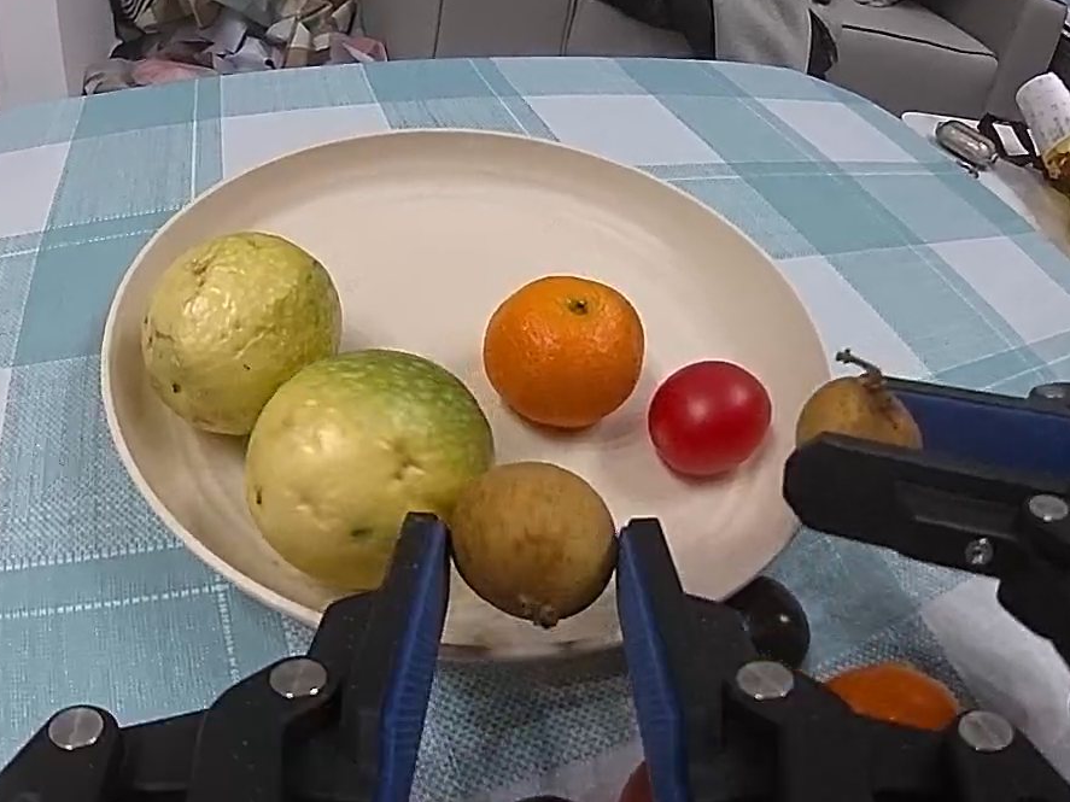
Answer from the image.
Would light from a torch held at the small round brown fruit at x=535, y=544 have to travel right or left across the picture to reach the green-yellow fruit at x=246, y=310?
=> left
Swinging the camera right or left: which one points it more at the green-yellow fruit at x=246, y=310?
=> left
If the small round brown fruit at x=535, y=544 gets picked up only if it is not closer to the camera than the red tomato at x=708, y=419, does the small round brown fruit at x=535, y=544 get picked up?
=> no
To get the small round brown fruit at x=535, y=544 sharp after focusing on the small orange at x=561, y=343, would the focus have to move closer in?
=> yes
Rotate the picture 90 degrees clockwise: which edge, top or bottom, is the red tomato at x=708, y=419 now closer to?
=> bottom
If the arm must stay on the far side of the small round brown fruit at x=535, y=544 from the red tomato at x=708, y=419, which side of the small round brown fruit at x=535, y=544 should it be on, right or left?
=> left
